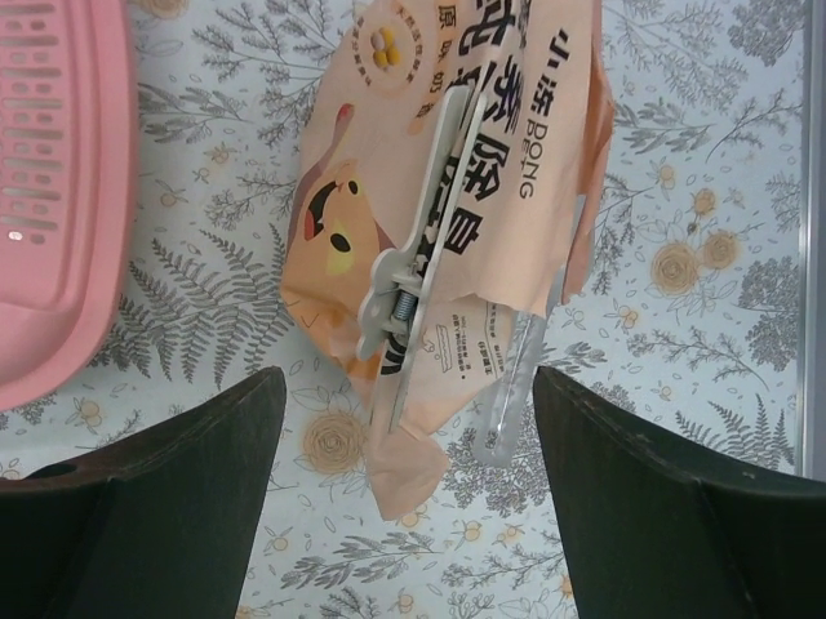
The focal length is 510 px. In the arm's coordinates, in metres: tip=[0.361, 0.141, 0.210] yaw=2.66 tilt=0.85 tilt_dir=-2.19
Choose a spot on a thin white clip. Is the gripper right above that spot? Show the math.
Thin white clip: pixel (391, 319)
Spot straight below the gripper: (389, 359)
Error right in the image: about 0.000 m
Error up in the image: about 0.017 m
Image right, in the arm's axes = (cos(yaw), sin(yaw)) = (cos(2.66), sin(2.66)) = (-0.886, 0.463)
Image up, in the arm's axes = (-sin(yaw), cos(yaw)) = (-0.463, -0.886)
Move = error right * image right + error up * image up = 0.000 * (-0.886, 0.463) + 0.017 * (-0.463, -0.886) = (-0.008, -0.015) m
New position = tip + move = (0.361, 0.141) + (-0.008, -0.015) = (0.353, 0.126) m
Distance to move = sqrt((-0.008)^2 + (-0.015)^2) = 0.017 m
Lined up (within 0.02 m)? 0.017 < 0.02, so yes
